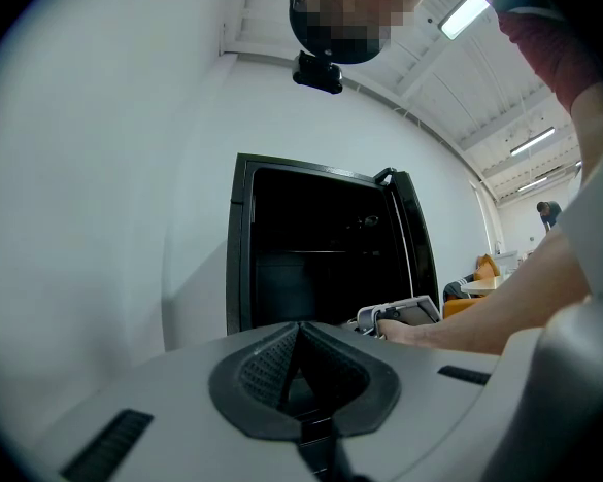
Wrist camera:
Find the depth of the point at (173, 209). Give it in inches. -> 20.4 inches
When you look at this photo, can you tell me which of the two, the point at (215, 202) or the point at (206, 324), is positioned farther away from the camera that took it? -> the point at (215, 202)
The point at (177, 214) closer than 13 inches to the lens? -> no
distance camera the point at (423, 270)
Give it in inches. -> 11.4 inches
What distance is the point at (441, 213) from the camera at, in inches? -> 44.1 inches
